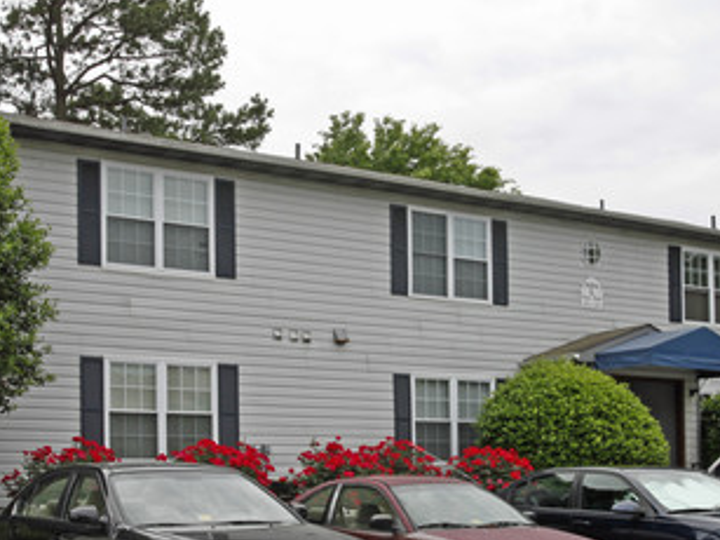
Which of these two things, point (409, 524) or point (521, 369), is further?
point (521, 369)

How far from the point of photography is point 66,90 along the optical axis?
36.8 m

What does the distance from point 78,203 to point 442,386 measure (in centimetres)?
692

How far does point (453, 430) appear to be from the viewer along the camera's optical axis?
2147 centimetres

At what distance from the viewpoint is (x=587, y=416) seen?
1928 cm

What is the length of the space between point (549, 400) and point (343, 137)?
27199 mm

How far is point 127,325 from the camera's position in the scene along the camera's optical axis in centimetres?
1820

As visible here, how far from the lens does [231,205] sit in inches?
766

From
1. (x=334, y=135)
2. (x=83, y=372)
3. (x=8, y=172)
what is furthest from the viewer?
(x=334, y=135)

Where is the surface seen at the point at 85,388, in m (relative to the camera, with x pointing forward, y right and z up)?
(17.79, -3.76, -1.62)

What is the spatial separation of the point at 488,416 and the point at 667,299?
6.13 meters

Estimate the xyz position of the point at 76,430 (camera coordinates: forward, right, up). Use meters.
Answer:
(17.64, -3.87, -2.19)

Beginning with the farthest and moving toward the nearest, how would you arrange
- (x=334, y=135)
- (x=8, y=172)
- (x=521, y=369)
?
(x=334, y=135) > (x=521, y=369) > (x=8, y=172)

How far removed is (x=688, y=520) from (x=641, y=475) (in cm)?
99

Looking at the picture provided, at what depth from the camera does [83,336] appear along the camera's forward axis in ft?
58.4

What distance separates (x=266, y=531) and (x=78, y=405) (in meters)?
9.02

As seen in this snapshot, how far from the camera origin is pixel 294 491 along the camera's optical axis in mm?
18270

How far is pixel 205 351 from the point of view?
18846 millimetres

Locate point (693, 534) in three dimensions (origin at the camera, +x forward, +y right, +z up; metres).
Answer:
(11.89, 3.06, -2.42)

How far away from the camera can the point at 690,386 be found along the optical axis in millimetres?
23242

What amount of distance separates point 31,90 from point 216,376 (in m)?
20.2

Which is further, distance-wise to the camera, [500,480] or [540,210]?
[540,210]

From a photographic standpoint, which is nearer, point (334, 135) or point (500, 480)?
point (500, 480)
